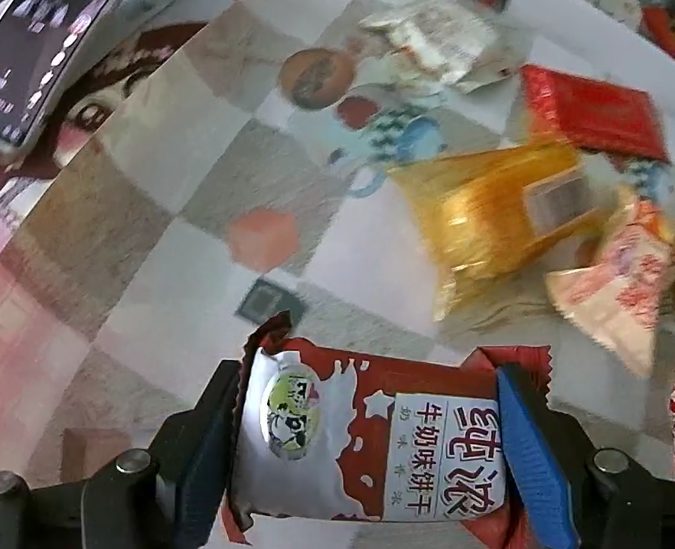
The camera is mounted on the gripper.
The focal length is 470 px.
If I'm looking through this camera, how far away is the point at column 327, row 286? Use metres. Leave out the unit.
0.195

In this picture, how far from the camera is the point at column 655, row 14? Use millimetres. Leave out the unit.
370

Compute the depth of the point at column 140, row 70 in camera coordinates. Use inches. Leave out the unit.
8.6

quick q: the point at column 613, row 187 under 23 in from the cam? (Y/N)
Y

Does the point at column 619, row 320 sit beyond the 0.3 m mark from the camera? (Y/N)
N

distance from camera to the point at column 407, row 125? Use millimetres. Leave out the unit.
236

